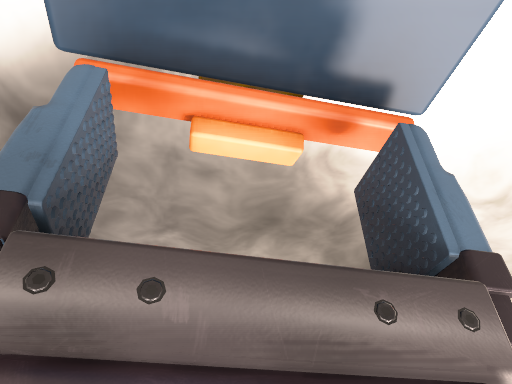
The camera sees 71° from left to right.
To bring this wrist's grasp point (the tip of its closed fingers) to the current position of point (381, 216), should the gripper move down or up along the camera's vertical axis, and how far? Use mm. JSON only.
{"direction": "down", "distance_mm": 28}

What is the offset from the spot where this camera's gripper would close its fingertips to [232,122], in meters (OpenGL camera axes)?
(-0.008, 0.011, -0.025)

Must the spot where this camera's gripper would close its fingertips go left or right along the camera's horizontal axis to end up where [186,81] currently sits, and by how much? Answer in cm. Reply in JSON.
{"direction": "left", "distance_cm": 2.5}

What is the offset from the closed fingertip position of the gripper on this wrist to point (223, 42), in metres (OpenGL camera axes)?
(-0.011, 0.041, -0.016)

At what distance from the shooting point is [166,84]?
0.137 m

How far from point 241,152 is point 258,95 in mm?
29

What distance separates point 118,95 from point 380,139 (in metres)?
0.113

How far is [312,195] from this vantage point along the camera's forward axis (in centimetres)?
34.1

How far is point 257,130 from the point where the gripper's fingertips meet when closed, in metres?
0.027

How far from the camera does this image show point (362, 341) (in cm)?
6.3

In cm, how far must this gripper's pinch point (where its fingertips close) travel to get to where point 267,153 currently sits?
3.2

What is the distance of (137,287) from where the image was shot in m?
0.061

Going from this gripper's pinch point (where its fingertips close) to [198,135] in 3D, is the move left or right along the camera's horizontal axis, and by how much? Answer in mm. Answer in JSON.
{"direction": "left", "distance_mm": 22}

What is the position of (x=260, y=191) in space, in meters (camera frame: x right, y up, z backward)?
(0.004, 0.000, -0.337)

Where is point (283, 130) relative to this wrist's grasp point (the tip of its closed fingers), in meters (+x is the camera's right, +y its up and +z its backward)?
(0.014, 0.008, -0.029)

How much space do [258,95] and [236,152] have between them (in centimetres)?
3.0

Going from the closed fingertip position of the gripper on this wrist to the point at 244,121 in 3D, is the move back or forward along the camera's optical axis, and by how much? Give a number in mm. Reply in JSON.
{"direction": "forward", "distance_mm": 26}

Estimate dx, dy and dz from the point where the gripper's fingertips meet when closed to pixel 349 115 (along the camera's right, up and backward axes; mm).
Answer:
(40, 13, -19)

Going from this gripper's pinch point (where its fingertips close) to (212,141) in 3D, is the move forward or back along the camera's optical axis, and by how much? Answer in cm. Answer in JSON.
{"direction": "forward", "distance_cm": 2.4}

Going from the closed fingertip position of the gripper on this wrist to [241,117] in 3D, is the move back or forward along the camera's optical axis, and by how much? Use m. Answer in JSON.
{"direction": "forward", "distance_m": 0.023}
